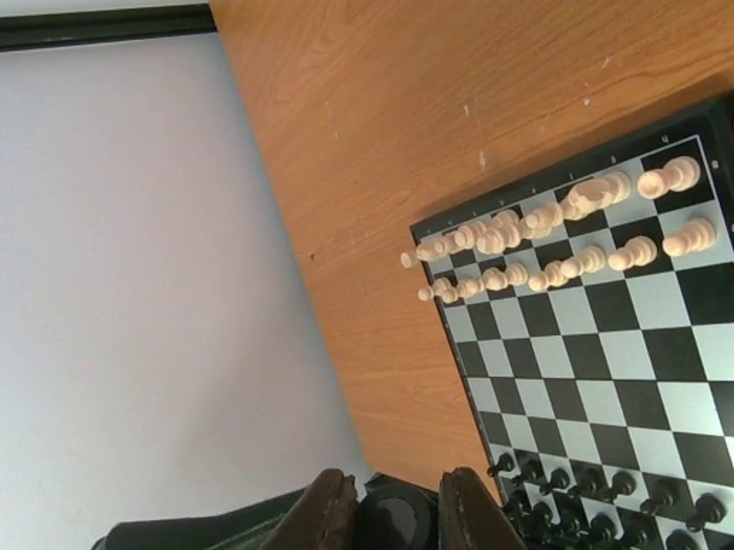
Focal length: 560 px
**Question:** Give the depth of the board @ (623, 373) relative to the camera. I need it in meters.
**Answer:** 0.338 m

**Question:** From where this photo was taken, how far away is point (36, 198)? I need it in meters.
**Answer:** 0.716 m

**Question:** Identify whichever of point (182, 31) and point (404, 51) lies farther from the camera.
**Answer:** Point (182, 31)

